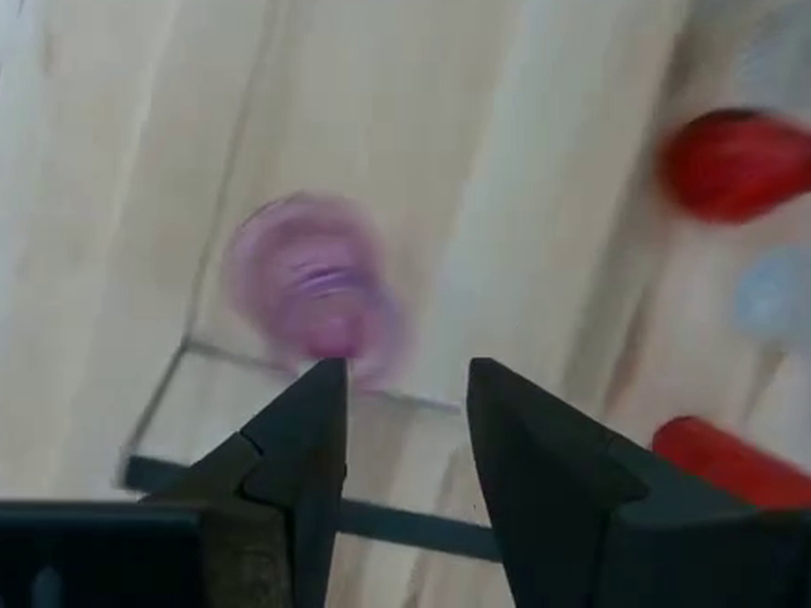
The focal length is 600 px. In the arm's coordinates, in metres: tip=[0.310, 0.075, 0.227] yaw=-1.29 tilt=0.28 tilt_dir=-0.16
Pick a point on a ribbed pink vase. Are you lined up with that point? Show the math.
Ribbed pink vase: pixel (306, 286)
Where the gripper would land: (336, 284)
Offset right in the image ≈ -0.015 m
Offset up in the image ≈ -0.001 m
Image right, in the arm's axes = (cos(yaw), sin(yaw)) = (cos(-1.29), sin(-1.29)) = (0.277, -0.961)
Image up, in the arm's axes = (-sin(yaw), cos(yaw)) = (0.961, 0.277)
Move = offset right × image right + offset up × image up = -0.015 × (0.277, -0.961) + (-0.001) × (0.961, 0.277) = (-0.005, 0.014) m
New position = tip + move = (0.310, 0.075) + (-0.005, 0.014) = (0.305, 0.089) m
Distance to move = √((-0.005)² + 0.014²) = 0.015 m
Lined up (within 0.02 m)? 0.015 < 0.02, so yes
